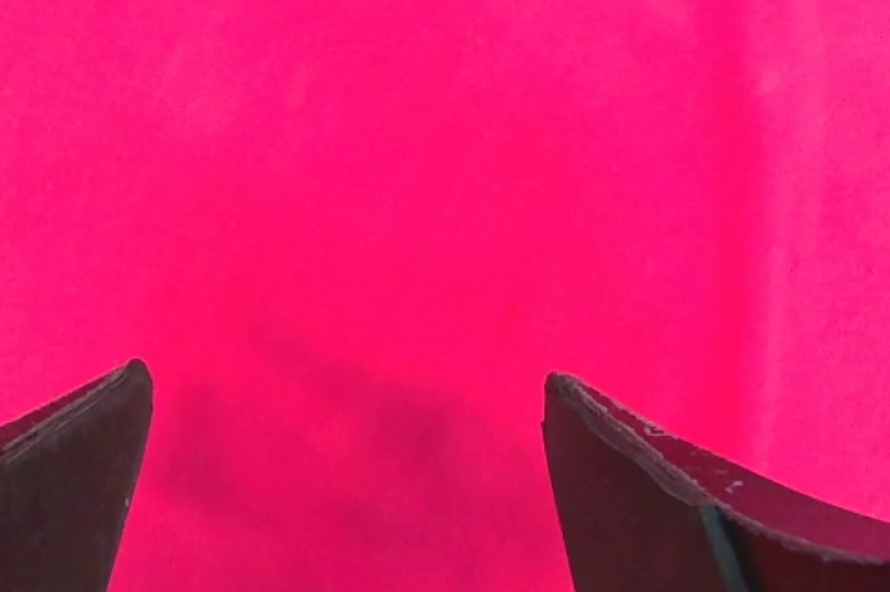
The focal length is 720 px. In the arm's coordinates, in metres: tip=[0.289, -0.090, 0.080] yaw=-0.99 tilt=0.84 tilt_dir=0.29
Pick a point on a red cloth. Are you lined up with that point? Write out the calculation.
Red cloth: pixel (368, 144)
Where the gripper would land if lowered vertically: (283, 340)
Error right in the image ~ 0.025 m
Error up in the image ~ 0.058 m
Image right, in the arm's axes = (cos(yaw), sin(yaw)) = (cos(-0.99), sin(-0.99)) = (0.549, -0.836)
Image up, in the arm's axes = (-sin(yaw), cos(yaw)) = (0.836, 0.549)
Move = error right * image right + error up * image up = 0.025 * (0.549, -0.836) + 0.058 * (0.836, 0.549) = (0.062, 0.011) m
Target = tip + move = (0.289, -0.090) + (0.062, 0.011) = (0.351, -0.079) m
Distance to move = sqrt(0.062**2 + 0.011**2) = 0.063 m
Lined up (within 0.02 m)? 0.063 >= 0.02, so no
